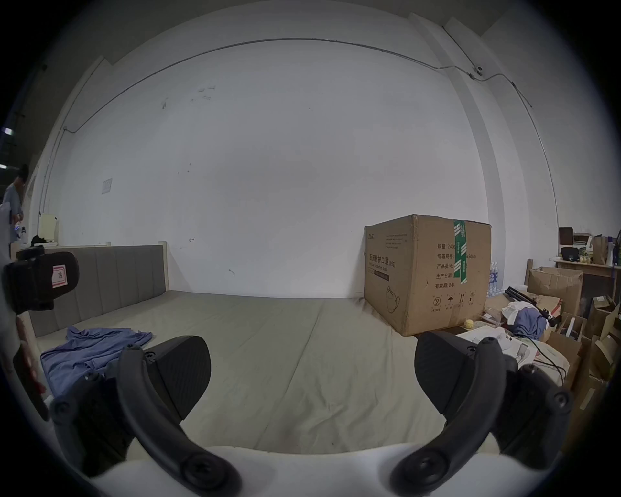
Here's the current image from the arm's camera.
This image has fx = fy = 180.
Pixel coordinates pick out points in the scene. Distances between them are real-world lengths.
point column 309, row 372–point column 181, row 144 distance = 1.799 m
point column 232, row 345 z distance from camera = 0.563 m
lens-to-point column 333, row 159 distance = 1.223 m
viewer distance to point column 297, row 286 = 1.236 m
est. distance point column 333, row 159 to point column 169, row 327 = 1.405 m
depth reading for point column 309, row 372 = 0.448 m
